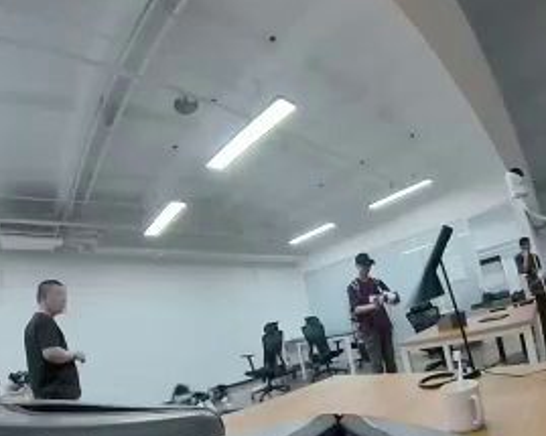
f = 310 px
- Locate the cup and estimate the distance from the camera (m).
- (465, 410), 0.4 metres
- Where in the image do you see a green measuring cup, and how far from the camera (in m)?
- No green measuring cup in view, so I can't say.
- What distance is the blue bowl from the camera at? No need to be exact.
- I can't see the blue bowl here.
